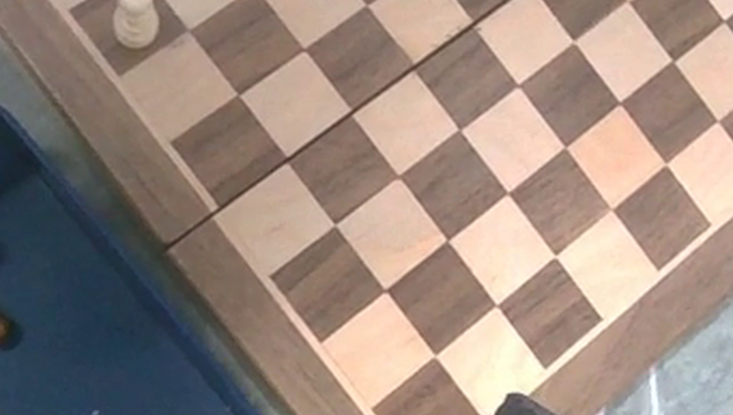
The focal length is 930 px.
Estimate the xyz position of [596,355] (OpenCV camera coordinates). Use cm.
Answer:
(8.5, 5.6, 35.5)

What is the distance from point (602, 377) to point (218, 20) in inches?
7.66

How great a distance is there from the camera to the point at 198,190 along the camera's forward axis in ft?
1.071

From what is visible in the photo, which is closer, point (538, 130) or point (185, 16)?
point (185, 16)

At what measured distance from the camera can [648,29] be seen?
39.0 cm

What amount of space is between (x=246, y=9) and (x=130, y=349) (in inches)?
5.17

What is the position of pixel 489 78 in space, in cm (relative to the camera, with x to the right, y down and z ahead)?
(4.5, -4.8, 36.6)

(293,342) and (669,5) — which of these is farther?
(669,5)

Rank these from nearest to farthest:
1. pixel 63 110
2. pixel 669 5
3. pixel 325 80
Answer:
pixel 63 110
pixel 325 80
pixel 669 5

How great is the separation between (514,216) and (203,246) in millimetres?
118

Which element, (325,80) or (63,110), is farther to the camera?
(325,80)

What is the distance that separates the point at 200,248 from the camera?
0.322 meters

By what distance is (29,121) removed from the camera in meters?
0.340

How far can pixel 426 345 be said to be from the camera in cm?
33.7

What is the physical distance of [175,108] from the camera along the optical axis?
1.085ft

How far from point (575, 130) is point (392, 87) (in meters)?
0.074

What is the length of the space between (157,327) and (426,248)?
0.102m

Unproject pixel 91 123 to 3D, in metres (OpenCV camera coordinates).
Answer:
(-0.097, -0.029, 0.321)

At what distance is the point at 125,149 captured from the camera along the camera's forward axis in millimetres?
323

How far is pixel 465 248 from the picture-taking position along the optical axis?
0.349 meters

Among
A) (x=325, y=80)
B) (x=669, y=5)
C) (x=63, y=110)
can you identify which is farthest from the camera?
(x=669, y=5)

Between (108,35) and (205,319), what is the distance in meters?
0.107

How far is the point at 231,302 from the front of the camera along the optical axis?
32.1 cm
